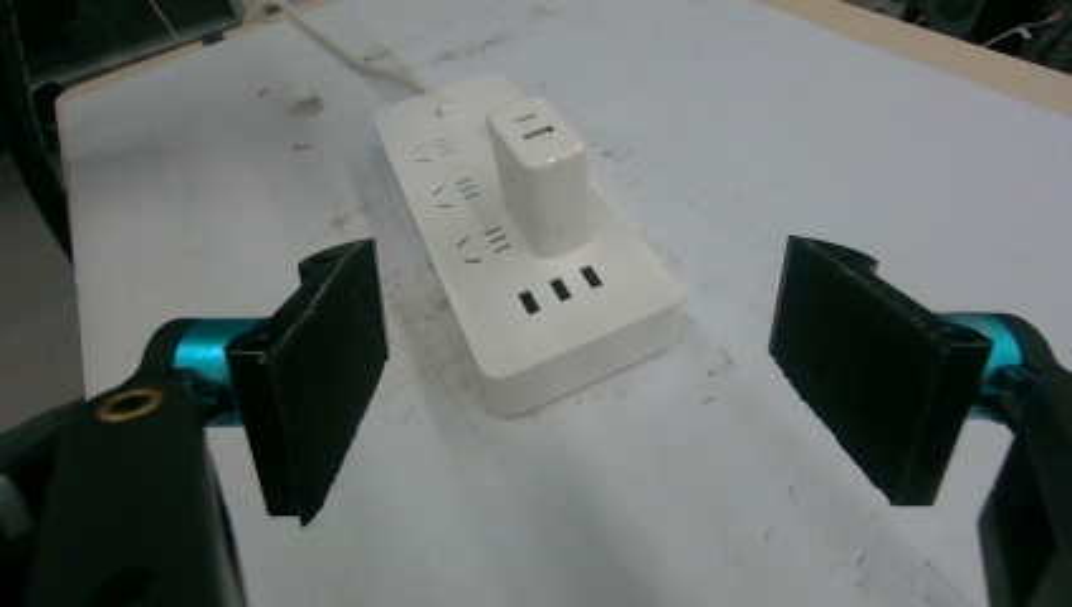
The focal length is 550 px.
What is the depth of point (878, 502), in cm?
18.4
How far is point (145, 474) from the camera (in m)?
0.06
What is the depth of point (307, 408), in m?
0.08
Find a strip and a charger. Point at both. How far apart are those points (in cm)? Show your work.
Strip: at (504, 330), depth ≈ 21.3 cm
Charger: at (542, 180), depth ≈ 20.5 cm
Offset across the image ≈ 5.8 cm
Depth offset = 21.3 − 20.5 = 0.8 cm
Total distance = √(offset across the image² + depth offset²) = √(5.8² + 0.8²) = 5.9 cm
